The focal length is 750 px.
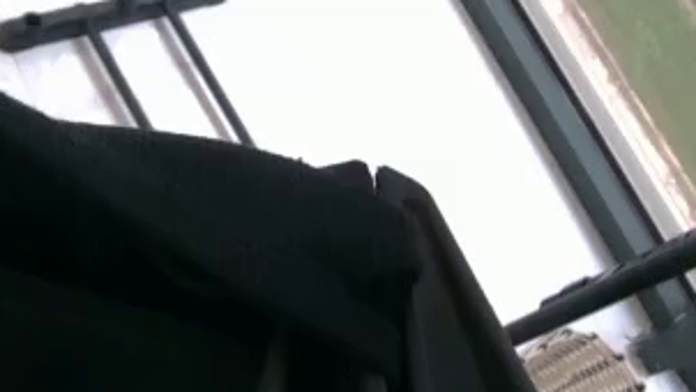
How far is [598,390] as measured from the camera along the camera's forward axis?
2.524 ft

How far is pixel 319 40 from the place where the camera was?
1.326m

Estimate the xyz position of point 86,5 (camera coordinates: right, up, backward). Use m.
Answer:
(-0.392, 0.285, -1.099)

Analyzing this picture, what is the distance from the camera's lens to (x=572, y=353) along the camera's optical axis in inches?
30.52

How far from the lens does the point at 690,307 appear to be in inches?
52.82

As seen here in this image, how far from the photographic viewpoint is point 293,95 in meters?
1.248

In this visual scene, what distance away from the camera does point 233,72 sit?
120.5 centimetres

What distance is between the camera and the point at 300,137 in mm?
1217

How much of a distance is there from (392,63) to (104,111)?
1.841ft

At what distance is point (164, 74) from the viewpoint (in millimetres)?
1140

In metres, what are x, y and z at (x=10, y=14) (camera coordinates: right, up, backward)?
(-0.489, 0.262, -1.052)

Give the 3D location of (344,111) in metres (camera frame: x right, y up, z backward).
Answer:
(-0.006, 0.144, -1.288)

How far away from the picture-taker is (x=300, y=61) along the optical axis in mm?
1286
